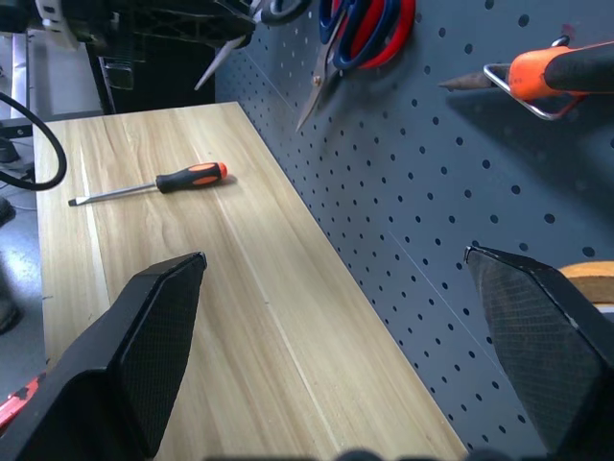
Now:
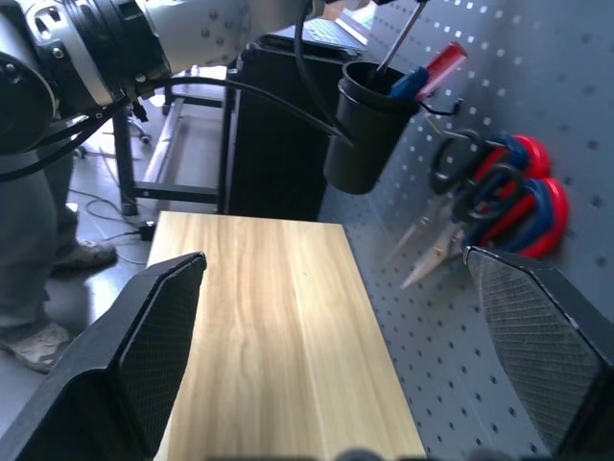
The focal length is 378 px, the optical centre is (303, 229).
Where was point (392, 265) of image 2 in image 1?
[289, 121]
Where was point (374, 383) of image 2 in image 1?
[294, 228]
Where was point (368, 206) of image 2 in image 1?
[257, 72]
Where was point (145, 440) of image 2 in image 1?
on the gripper
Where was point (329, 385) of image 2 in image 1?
[254, 239]
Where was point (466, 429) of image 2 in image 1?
[373, 234]
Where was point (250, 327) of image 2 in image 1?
[166, 211]
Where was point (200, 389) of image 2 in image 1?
[130, 272]
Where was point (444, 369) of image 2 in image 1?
[348, 193]
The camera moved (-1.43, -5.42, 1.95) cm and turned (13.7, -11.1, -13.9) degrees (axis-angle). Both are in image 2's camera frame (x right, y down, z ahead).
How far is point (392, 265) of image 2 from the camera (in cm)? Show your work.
In image 1: (289, 121)
Lens distortion: small
Corrected for the turn = (289, 121) rotated by (-13.7, 11.1, 13.9) degrees = (377, 221)
Shift in y = 221 − 265 = -44 px
Pixels from centre = 221 − 229 = -8 px
Depth = (focal length × move down − pixels from centre × move ahead) / shift = (378 × (-5.42) − (-8) × 1.95) / (-44) = (-2048.76 − (-15.6)) / (-44) = -2033.16 / (-44) = 46.2 cm
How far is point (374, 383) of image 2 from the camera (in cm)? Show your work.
In image 1: (294, 228)
Lens distortion: small
Corrected for the turn = (294, 228) rotated by (-13.7, 11.1, 13.9) degrees = (357, 327)
Shift in y = 327 − 383 = -56 px
Pixels from centre = 327 − 229 = 98 px
Depth = (focal length × move down − pixels from centre × move ahead) / shift = (378 × (-5.42) − 98 × 1.95) / (-56) = (-2048.76 − 191.1) / (-56) = -2239.86 / (-56) = 40.0 cm
